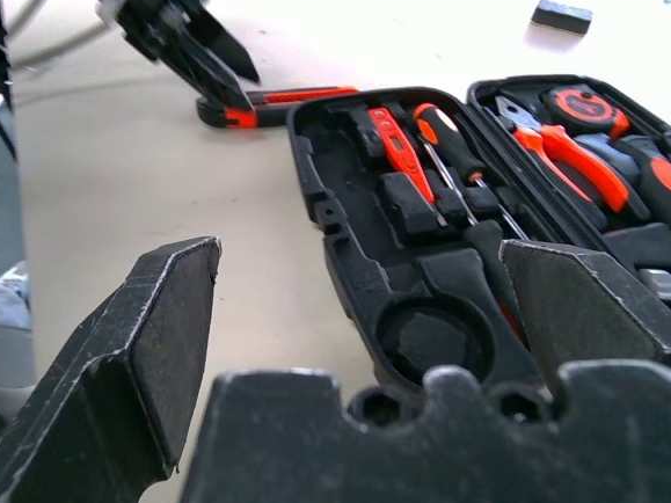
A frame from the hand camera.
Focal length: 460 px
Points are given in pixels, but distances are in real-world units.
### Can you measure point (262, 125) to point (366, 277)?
6.8 inches

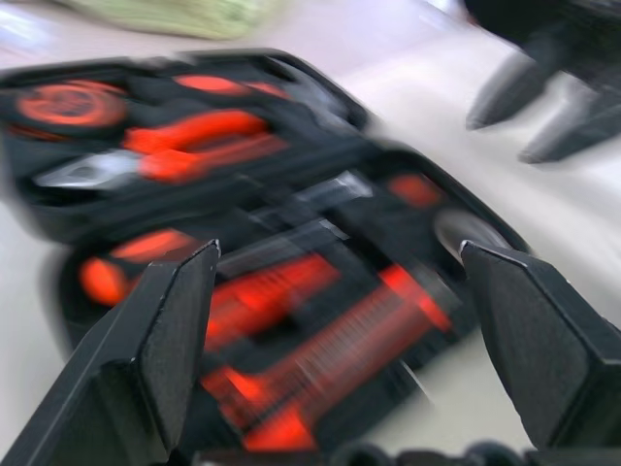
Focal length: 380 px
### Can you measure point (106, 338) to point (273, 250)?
5.4 inches

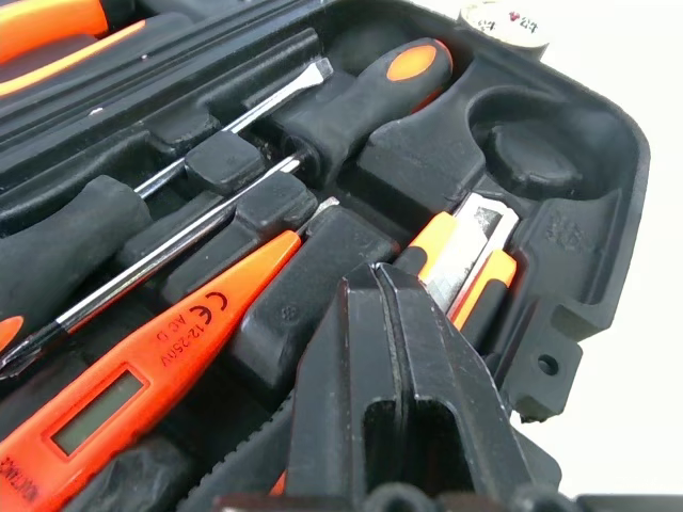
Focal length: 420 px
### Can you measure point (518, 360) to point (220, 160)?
3.7 inches

